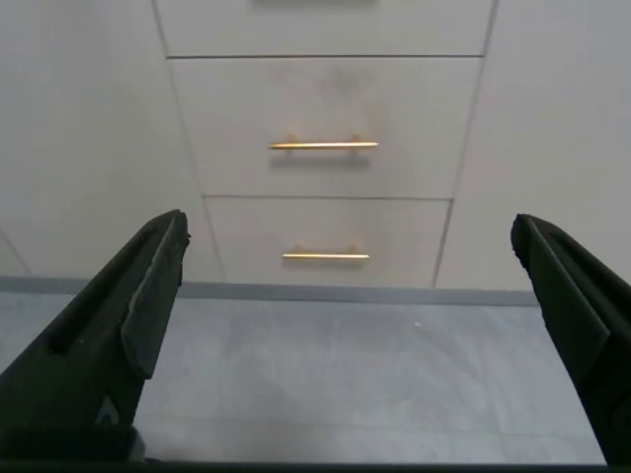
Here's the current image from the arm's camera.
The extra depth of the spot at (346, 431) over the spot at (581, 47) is 0.175 m.
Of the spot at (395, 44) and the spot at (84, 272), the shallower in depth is the spot at (395, 44).
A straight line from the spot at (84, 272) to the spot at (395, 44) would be 0.744 m long.
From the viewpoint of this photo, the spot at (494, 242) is 0.764 m away.
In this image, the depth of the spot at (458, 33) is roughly 0.522 m.
